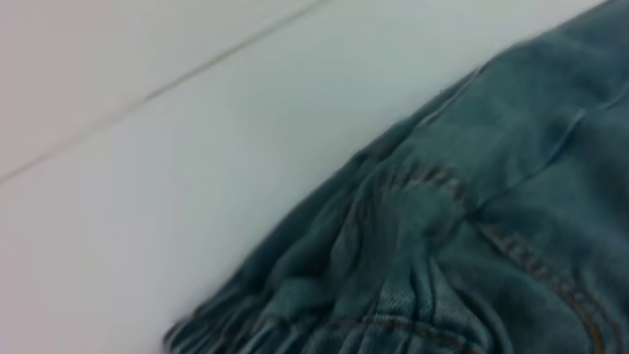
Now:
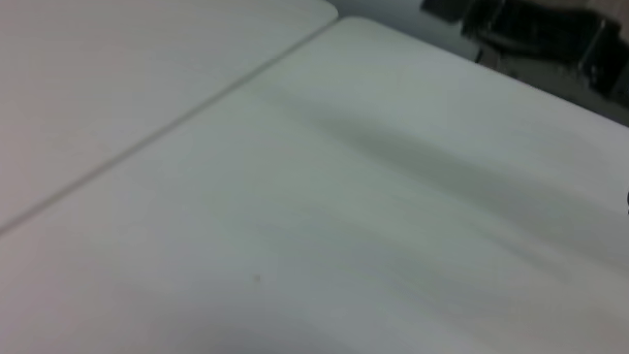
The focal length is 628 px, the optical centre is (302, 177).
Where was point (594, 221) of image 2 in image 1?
out of view
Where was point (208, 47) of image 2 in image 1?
out of view
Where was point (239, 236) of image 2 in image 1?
out of view
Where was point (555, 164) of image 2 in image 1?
out of view
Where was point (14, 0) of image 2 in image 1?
out of view
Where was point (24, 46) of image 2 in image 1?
out of view
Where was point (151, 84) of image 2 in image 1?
out of view
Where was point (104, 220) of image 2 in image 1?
out of view
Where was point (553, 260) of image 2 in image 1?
out of view
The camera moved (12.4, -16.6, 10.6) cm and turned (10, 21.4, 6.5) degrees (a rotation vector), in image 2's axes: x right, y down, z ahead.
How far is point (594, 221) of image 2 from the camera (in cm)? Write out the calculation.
In image 1: out of view, so can't triangulate
Estimated depth ≈ 50.5 cm
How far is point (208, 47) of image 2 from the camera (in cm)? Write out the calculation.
In image 1: out of view, so can't triangulate
Estimated depth ≈ 61.5 cm
